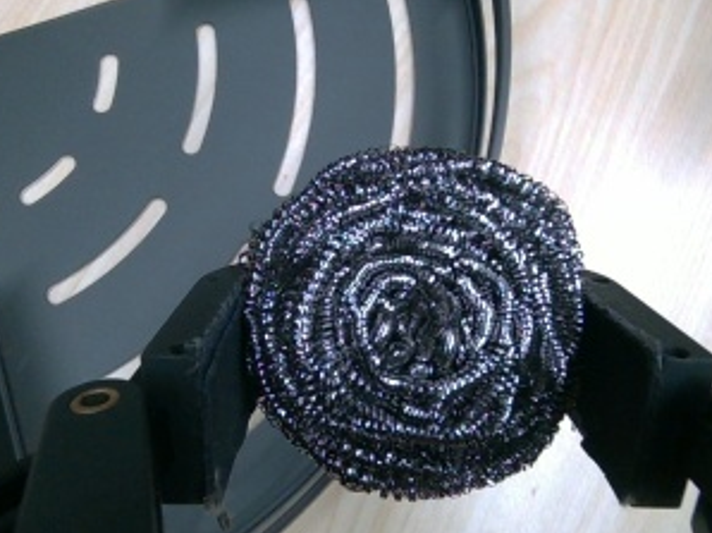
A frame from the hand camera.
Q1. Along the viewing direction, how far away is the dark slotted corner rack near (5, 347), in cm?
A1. 19.2 cm, roughly.

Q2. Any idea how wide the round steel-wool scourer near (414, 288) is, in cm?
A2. It measures about 5.3 cm.

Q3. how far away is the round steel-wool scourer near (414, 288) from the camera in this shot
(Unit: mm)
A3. Depth: 81 mm.

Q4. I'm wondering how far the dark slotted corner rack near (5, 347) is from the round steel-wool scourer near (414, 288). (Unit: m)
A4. My estimate is 0.181 m.

